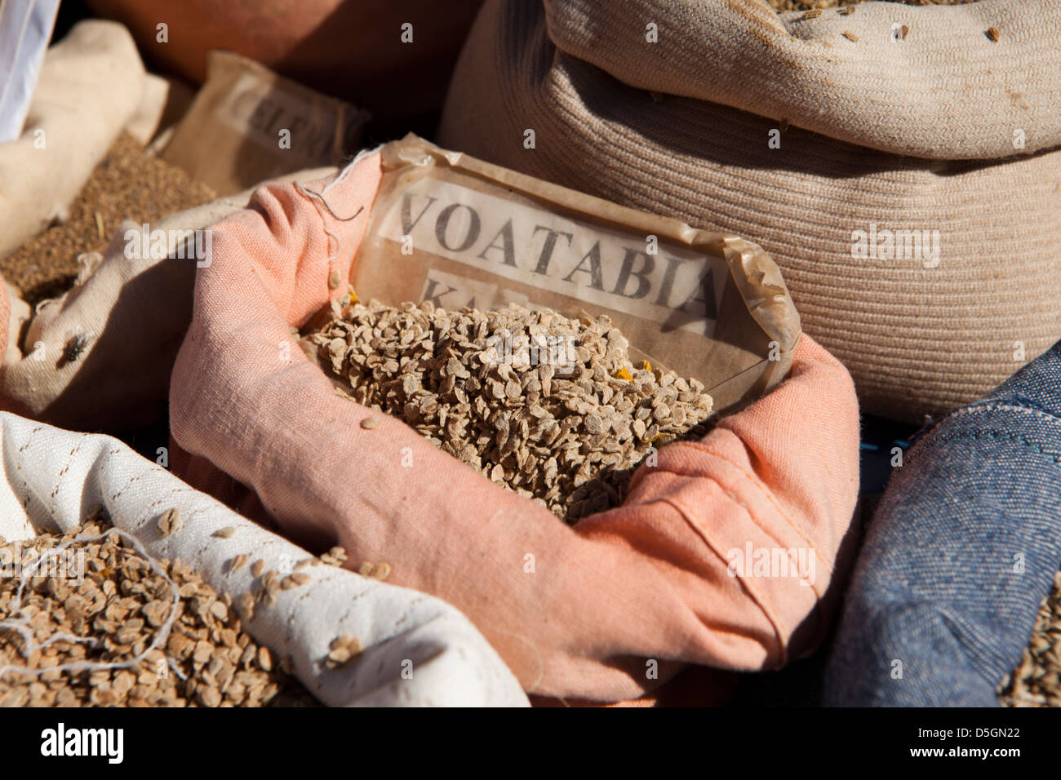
sensor-to-burlap sack at pixel (x=483, y=529) distance - 234 mm
the spot at (x=299, y=635) / the burlap sack at pixel (x=483, y=529) distance - 42 mm
the spot at (x=299, y=635) distance from lens - 230 mm
the spot at (x=197, y=380) range from camera - 261 mm
